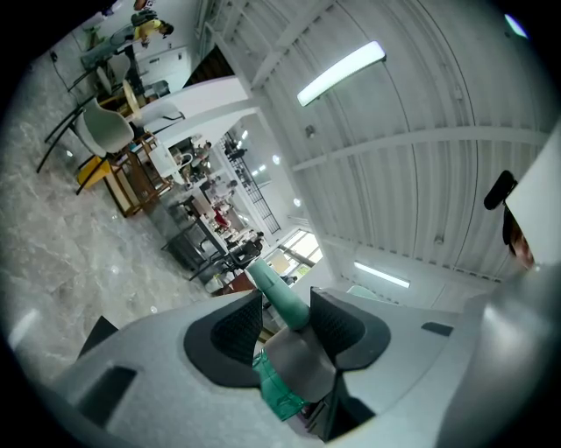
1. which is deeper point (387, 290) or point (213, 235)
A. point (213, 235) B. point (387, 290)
B
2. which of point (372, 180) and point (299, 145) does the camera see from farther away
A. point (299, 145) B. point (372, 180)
A
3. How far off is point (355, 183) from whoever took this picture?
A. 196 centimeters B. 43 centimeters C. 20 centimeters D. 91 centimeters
A
